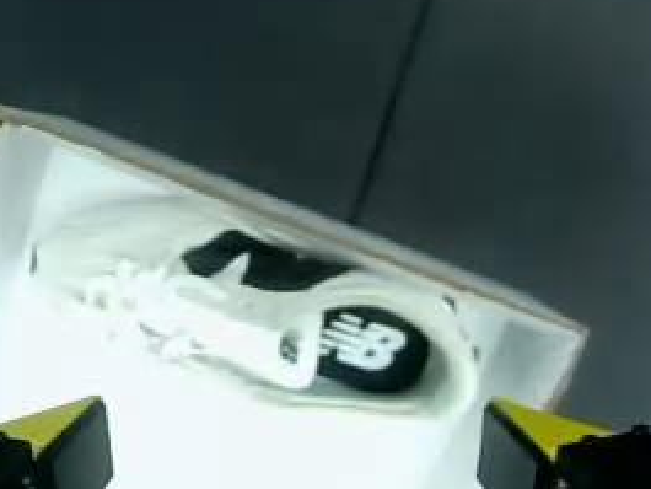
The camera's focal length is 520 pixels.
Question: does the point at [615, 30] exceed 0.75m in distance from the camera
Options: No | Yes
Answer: No

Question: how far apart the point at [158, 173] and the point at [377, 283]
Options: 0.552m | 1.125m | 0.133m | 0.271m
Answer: 0.133m

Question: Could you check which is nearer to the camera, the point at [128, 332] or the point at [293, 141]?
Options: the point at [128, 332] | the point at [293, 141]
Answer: the point at [128, 332]

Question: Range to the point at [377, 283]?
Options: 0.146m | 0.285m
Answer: 0.285m

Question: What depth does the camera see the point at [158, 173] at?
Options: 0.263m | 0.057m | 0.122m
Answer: 0.263m

